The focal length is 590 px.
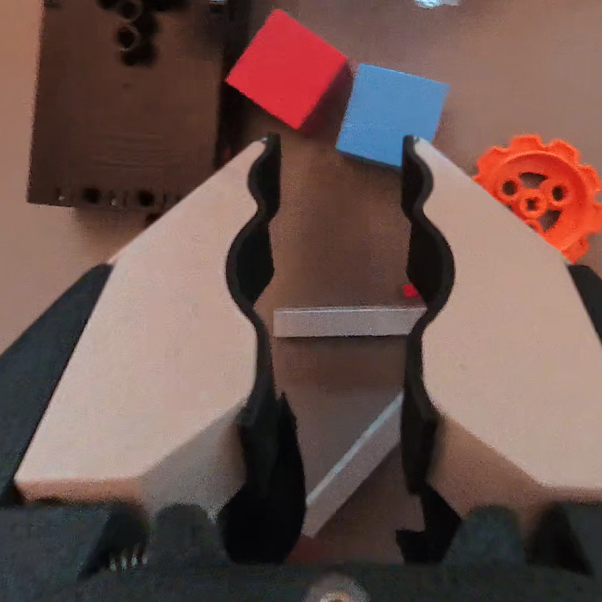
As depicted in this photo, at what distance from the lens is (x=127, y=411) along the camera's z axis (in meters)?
0.075

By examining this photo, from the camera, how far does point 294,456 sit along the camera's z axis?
0.196 meters

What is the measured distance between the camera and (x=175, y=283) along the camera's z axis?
0.092 metres

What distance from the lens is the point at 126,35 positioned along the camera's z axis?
0.159m

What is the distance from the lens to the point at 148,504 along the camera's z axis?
0.069 m

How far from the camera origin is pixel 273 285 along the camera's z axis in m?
0.191
